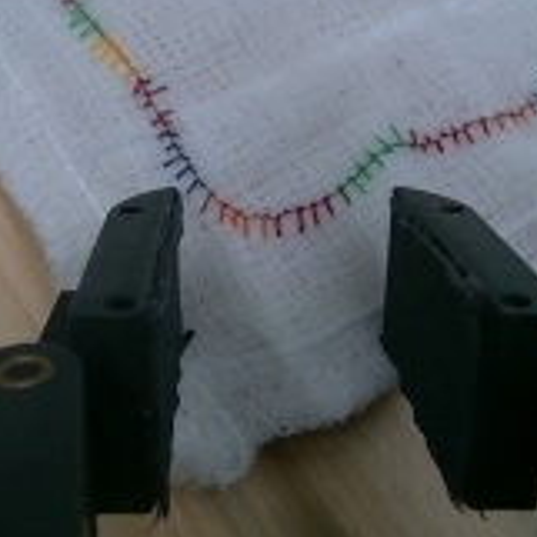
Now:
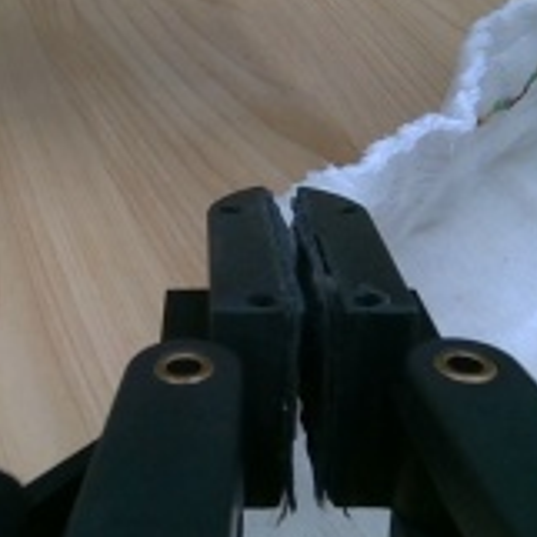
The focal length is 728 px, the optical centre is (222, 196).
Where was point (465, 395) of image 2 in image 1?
on the gripper
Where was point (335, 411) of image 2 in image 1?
on the gripper
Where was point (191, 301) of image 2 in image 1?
on the gripper
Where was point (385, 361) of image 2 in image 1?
on the gripper
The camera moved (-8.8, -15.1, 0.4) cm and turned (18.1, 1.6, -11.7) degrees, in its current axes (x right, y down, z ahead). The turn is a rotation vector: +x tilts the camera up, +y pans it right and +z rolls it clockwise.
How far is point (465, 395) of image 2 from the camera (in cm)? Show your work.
In image 1: it moves with the camera, so can't triangulate
Depth by eye ≈ 6.5 cm
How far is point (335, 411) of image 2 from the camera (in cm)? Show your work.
In image 1: it moves with the camera, so can't triangulate
Depth by eye ≈ 7.6 cm
